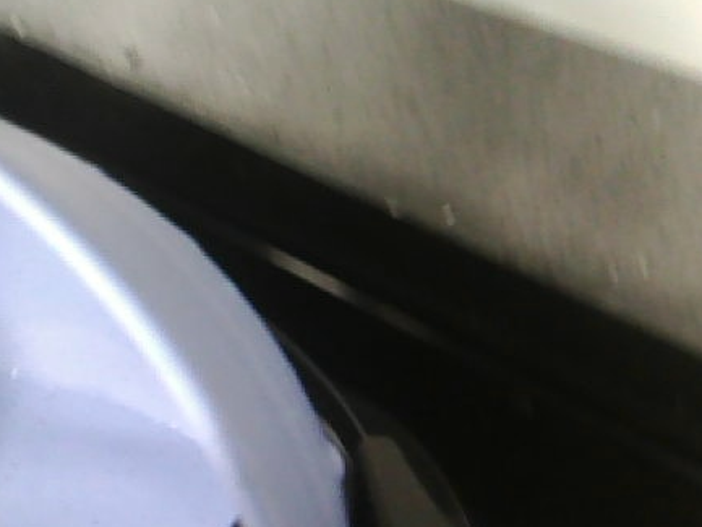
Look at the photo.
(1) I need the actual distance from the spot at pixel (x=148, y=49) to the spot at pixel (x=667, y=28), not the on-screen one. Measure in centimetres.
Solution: It comes to 23.9 cm.
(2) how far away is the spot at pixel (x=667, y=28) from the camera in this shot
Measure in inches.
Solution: I'd estimate 12.7 in.
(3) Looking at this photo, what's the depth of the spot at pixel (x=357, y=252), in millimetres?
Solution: It's about 336 mm away.
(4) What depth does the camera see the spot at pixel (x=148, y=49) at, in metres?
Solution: That's 0.398 m.
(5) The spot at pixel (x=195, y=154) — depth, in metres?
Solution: I'd say 0.370 m.
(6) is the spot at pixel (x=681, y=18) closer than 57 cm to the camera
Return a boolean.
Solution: True
